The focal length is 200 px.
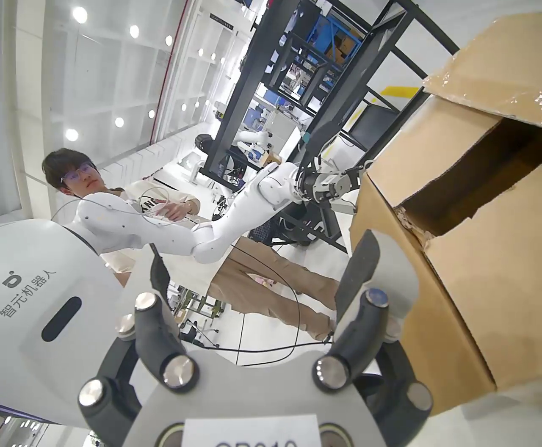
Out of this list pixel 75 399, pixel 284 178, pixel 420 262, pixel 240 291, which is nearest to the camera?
pixel 420 262

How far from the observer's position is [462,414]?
7.90 inches

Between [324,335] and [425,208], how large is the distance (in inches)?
40.37

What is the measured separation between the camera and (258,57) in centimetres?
64.8

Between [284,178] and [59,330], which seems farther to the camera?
[284,178]

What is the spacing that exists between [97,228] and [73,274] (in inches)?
6.98

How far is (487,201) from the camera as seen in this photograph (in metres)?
0.272

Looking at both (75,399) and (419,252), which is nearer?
(419,252)

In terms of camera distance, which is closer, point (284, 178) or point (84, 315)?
point (84, 315)

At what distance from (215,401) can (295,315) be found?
1.080 meters

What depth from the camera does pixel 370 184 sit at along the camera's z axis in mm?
298

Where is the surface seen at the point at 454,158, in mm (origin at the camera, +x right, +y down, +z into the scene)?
(181, -61, 182)

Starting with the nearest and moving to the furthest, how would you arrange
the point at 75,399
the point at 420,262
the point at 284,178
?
the point at 420,262 → the point at 75,399 → the point at 284,178

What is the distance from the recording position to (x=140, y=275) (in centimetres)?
9.3

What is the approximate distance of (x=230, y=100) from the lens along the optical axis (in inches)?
27.08

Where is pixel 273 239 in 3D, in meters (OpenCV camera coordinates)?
(0.068, 0.157, 1.781)

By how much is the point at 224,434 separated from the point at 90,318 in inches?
15.79

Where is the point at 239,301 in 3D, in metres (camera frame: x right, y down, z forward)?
(-0.123, 0.374, 0.957)

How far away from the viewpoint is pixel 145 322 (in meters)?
0.071

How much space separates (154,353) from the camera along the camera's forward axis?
0.062 m

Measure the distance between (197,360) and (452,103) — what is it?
12.69 inches

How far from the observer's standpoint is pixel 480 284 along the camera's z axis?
13.1 cm

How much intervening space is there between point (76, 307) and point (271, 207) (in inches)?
17.09
